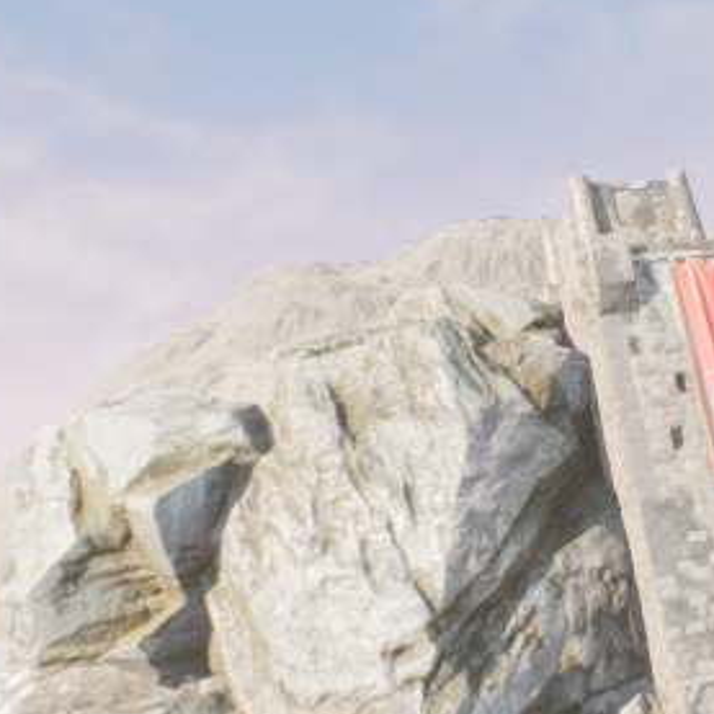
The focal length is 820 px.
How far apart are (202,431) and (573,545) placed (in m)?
13.1

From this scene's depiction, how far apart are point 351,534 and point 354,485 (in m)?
1.52

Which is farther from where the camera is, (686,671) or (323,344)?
(323,344)

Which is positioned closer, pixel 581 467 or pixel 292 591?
pixel 292 591

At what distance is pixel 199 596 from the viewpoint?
29.1 meters

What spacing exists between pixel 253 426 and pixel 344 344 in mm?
5147

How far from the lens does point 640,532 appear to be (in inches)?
1039

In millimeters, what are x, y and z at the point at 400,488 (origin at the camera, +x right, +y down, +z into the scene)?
(1592, 4079, 26734)

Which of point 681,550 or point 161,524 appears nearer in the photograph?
point 681,550

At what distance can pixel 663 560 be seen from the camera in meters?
25.8

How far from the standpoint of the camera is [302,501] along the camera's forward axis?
91.7 ft

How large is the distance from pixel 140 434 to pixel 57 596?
5388 millimetres

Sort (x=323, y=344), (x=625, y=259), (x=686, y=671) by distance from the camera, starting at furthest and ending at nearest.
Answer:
(x=323, y=344), (x=625, y=259), (x=686, y=671)

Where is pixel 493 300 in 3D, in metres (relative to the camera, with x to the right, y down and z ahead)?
(5.55, -2.20, 32.52)

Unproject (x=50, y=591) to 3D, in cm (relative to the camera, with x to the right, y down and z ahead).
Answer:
(-913, 721, 2986)

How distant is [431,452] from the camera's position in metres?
27.0

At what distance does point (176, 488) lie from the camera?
2872cm

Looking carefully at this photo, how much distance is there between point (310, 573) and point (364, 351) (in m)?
7.82

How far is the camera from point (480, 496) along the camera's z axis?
86.2 ft

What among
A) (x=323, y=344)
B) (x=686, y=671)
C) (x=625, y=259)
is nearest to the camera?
(x=686, y=671)

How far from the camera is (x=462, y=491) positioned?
26.1 meters

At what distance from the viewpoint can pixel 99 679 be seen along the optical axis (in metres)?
29.2

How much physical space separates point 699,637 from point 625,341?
9721 millimetres
